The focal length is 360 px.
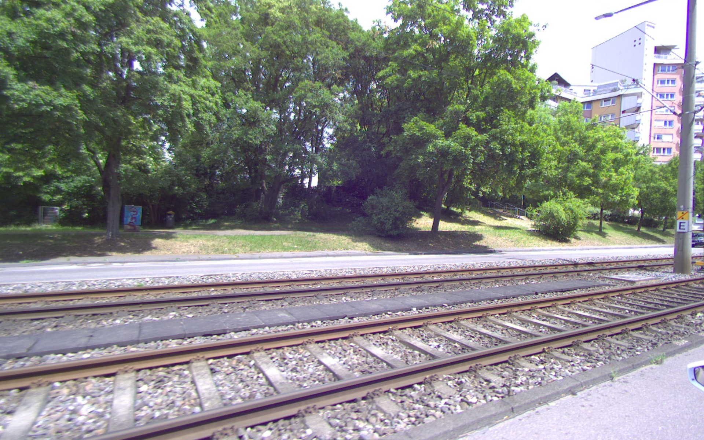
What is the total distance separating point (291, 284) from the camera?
26.7 feet

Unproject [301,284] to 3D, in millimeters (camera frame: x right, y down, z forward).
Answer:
(-1206, 1348, 8180)

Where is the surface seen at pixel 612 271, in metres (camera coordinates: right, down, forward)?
(7.89, 1.44, 11.05)

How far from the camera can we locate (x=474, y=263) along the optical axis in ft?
40.5

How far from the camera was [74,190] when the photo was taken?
23770mm

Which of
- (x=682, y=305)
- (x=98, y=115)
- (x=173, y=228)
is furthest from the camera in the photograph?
(x=173, y=228)

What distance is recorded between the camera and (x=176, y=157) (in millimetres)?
23161

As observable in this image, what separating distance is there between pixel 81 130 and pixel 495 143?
52.9ft

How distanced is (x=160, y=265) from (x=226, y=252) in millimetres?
4004

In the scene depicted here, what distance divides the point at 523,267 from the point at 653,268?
4835 millimetres

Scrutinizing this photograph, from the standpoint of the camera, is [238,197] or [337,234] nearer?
[337,234]

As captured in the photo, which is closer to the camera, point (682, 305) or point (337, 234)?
point (682, 305)

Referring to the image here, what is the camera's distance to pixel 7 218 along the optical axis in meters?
23.4

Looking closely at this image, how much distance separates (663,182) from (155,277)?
4668cm

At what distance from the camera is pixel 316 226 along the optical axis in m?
24.5

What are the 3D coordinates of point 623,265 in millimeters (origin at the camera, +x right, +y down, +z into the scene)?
(9898, 1502, 13273)

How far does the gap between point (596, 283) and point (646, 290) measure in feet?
3.44

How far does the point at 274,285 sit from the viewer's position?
26.3ft

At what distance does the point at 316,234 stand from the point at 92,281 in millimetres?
12743

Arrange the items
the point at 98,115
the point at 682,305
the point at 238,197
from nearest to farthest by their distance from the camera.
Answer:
the point at 682,305
the point at 98,115
the point at 238,197

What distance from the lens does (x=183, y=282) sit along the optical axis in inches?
290

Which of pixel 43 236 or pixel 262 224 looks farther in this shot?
pixel 262 224

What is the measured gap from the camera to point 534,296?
7.04 metres
